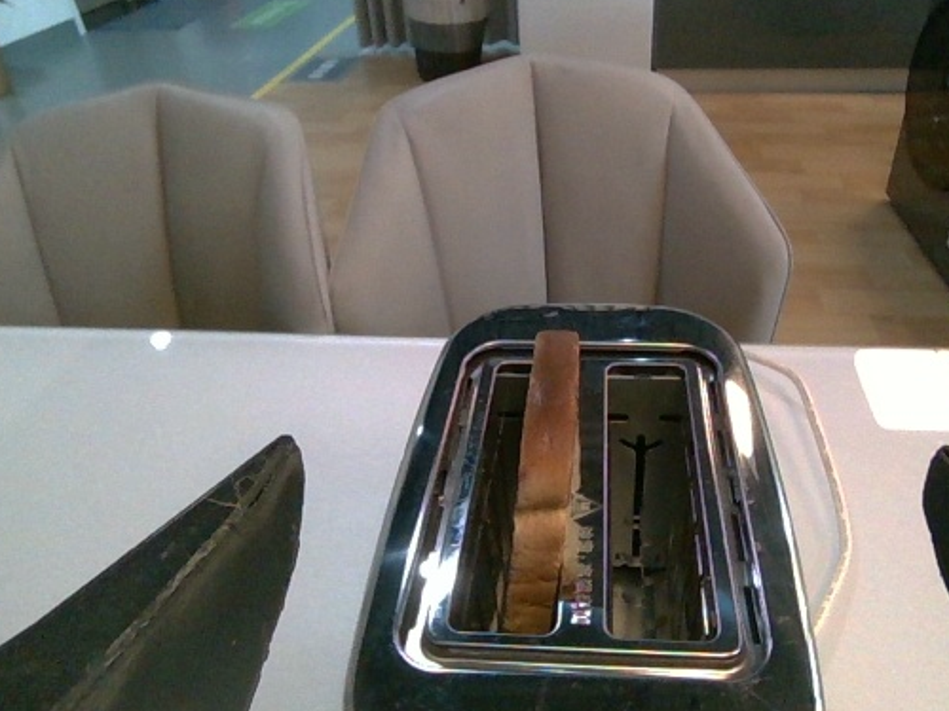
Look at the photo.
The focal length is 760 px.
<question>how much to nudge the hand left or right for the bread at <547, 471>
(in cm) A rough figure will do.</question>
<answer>left 1</answer>
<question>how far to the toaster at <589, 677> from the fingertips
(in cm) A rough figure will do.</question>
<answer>16</answer>
